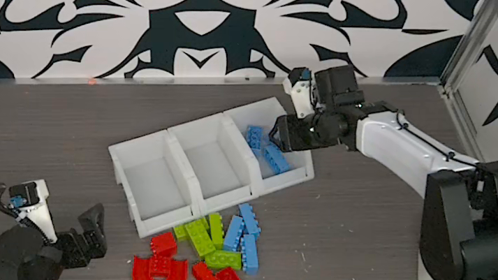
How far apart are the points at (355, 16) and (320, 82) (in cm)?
38.8
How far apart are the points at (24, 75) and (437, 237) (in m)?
0.995
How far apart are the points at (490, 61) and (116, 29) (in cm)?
82.4
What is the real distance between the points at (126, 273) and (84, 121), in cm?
41.0
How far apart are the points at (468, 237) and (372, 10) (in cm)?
71.6
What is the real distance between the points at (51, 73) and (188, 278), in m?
0.619
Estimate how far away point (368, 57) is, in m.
1.247
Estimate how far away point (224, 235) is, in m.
0.961
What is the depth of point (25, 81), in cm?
128.4
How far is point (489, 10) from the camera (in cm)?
111.2
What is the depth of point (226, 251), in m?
0.952
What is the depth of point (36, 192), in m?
0.743
